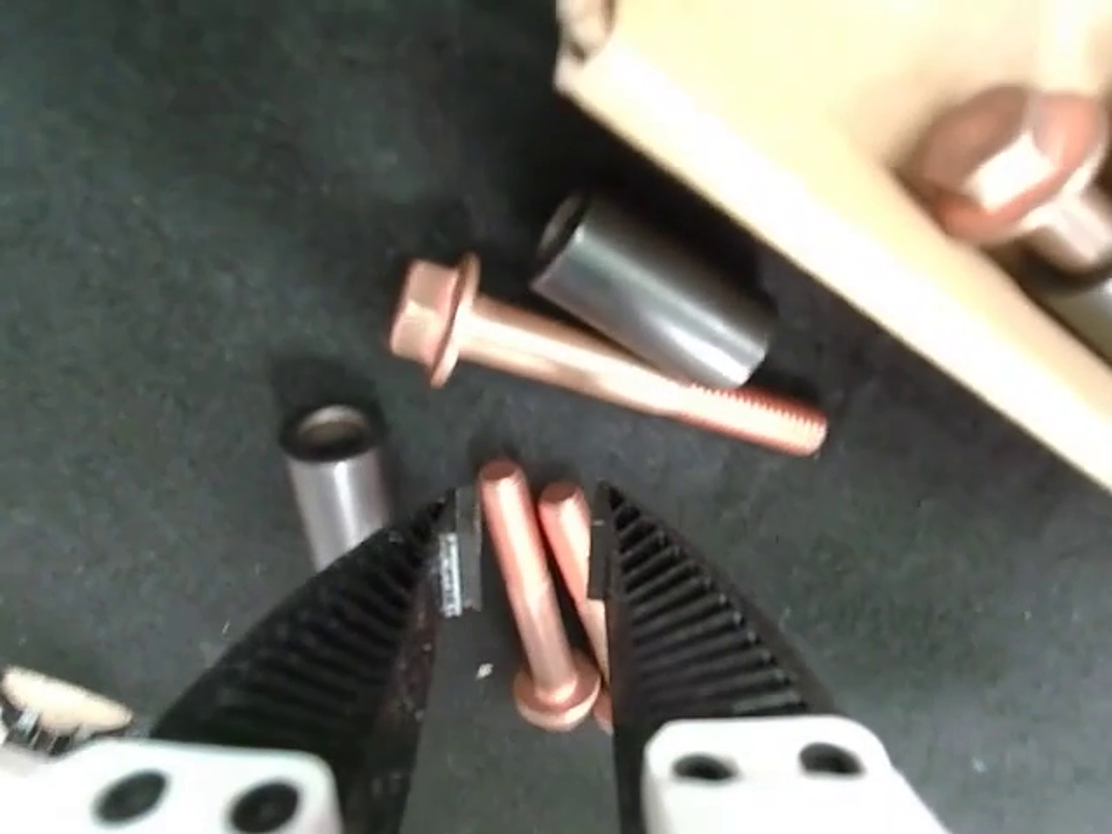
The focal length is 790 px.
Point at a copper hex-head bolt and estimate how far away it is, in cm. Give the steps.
Position in the image: (1005, 165)
Edges: (1010, 86), (1010, 240)
Span in pixels = 240 - 86 = 154 px
Actual span ~ 1.8 cm
Distance = focal length * actual span / span in pixels = 790 * 1.8 / 154 = 9.2 cm
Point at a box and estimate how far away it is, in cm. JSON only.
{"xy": [805, 73], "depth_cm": 10.1}
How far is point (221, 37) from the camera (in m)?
0.112
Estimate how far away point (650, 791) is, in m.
0.072
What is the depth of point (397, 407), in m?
0.143
